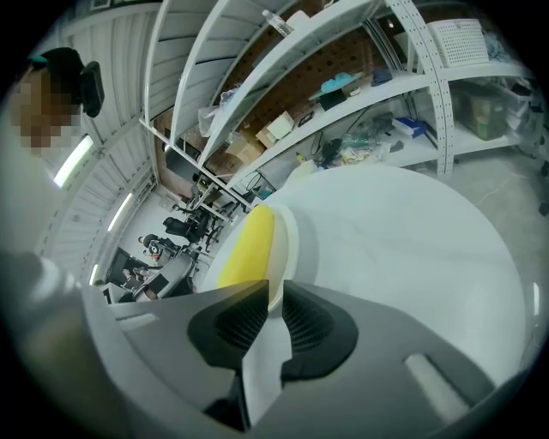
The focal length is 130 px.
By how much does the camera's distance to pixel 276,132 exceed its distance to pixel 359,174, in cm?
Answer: 65 cm
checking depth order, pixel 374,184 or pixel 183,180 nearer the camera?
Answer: pixel 374,184
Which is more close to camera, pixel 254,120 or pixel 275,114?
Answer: pixel 254,120
